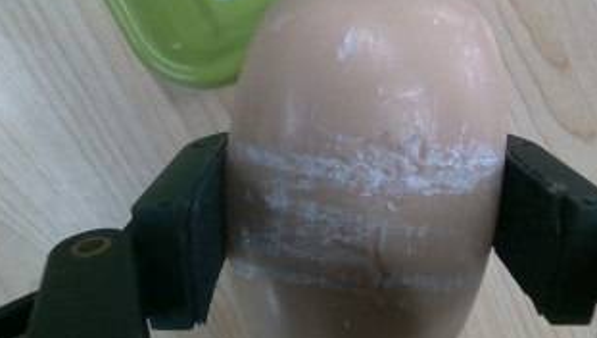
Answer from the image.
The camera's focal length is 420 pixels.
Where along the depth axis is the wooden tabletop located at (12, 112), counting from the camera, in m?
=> 0.154 meters
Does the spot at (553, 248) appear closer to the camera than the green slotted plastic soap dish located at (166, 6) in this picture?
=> Yes
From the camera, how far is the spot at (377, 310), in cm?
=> 7.0 centimeters
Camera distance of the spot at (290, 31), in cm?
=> 6.7 centimeters
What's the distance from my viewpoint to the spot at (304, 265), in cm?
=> 7.1 centimeters
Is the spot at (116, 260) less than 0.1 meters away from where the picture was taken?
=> Yes
